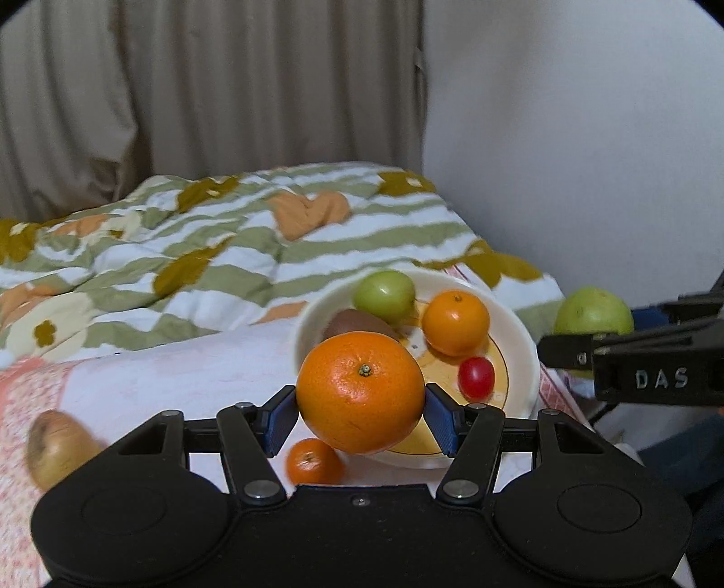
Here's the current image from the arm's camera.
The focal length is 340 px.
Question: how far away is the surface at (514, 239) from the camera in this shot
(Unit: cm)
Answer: Its depth is about 87.2 centimeters.

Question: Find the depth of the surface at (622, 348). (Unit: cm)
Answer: It's 9.6 centimeters away.

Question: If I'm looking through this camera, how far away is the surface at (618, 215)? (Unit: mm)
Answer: I'd say 520 millimeters.

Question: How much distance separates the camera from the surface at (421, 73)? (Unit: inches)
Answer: Maybe 39.2 inches.

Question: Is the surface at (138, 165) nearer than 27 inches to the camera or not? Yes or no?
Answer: No

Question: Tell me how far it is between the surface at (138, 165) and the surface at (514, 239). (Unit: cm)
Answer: Close to 135.4 centimeters.

